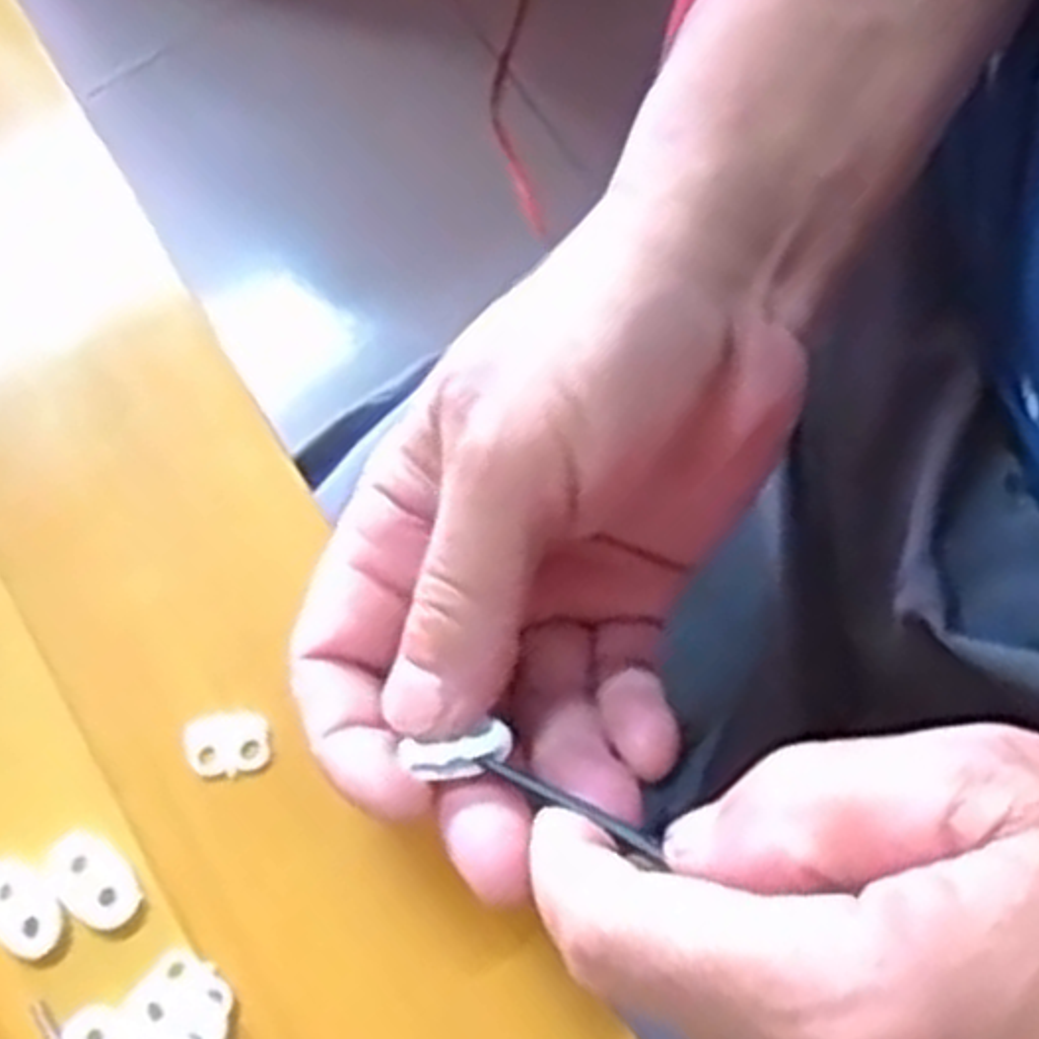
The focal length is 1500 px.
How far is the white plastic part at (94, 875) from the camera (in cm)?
33.9
